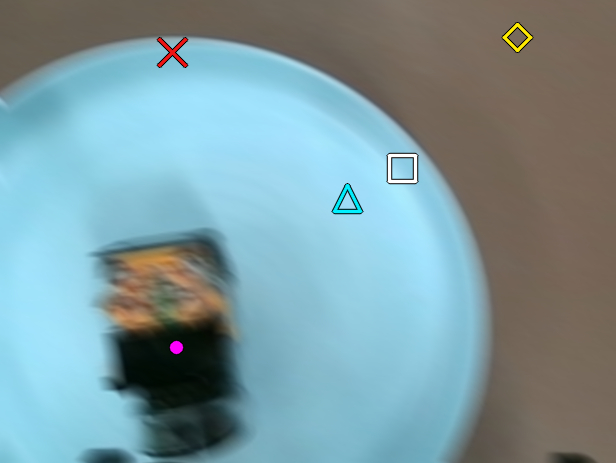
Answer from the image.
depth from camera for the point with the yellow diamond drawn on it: around 23.4cm
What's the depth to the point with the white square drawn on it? around 23.2cm
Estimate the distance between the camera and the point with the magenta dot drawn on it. around 22.4cm
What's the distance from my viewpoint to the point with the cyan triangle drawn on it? around 24.1cm
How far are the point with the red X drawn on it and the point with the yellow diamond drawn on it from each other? around 11.3cm
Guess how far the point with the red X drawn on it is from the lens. around 22.6cm
